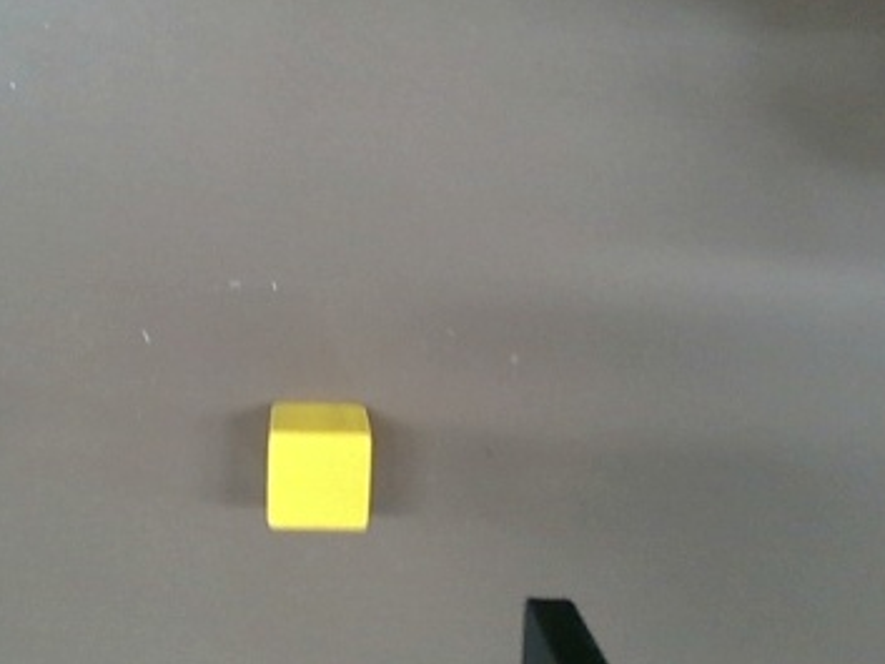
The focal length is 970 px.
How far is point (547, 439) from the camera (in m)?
0.517
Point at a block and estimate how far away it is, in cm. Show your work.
Pixel: (322, 467)
Edge pixels: (319, 404), (319, 532)
Size in the image = 532 - 404 = 128 px
Real size ≈ 6.5 cm
Distance = focal length * real size / size in the image = 970 * 6.5 / 128 = 49.3 cm
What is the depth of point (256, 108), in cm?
48.6
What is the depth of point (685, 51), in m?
0.481
